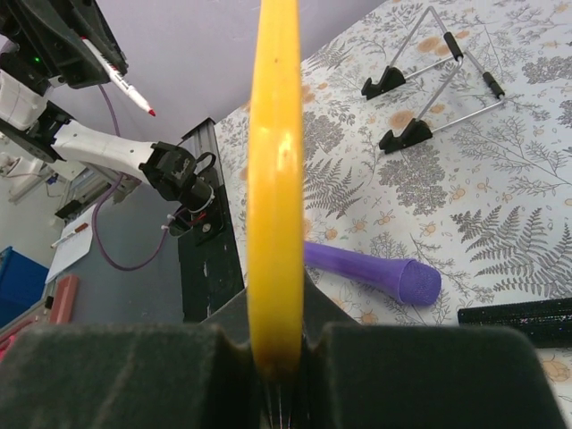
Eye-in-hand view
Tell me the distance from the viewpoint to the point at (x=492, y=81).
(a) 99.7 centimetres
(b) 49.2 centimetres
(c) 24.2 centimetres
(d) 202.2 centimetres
b

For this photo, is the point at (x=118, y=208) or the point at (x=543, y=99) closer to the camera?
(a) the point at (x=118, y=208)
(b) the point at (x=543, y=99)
b

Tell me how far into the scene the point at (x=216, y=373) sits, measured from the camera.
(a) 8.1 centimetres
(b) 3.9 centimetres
b

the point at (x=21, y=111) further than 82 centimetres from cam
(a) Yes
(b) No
b

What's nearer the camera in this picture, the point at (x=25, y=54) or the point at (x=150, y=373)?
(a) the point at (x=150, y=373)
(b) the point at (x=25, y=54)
a

